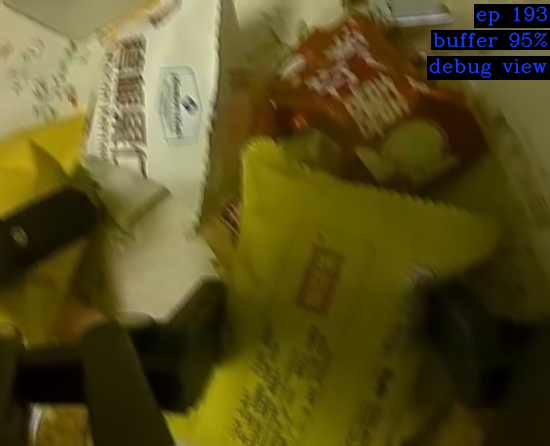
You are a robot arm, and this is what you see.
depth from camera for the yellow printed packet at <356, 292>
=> Around 0.123 m
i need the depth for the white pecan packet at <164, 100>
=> Around 0.166 m
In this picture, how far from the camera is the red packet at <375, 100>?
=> Around 0.149 m
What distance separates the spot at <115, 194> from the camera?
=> Around 0.204 m
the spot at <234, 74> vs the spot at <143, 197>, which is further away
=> The spot at <143, 197>
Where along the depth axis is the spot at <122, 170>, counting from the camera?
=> Around 0.185 m
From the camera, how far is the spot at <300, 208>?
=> Around 0.123 m
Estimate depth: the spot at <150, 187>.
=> Around 0.203 m
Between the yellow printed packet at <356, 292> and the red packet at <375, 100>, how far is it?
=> Around 0.052 m
